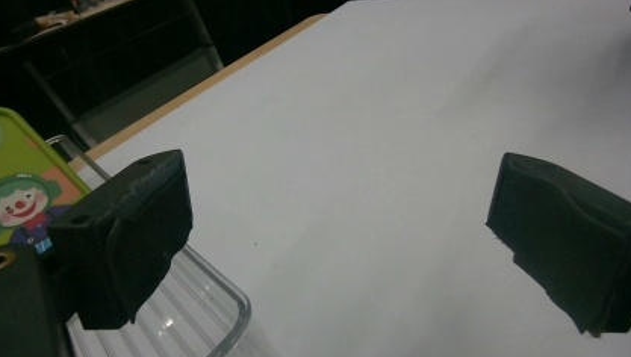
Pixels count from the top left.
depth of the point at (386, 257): 183 mm.
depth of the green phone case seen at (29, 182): 227 mm.
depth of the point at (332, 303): 171 mm.
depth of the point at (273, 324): 170 mm.
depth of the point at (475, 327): 145 mm.
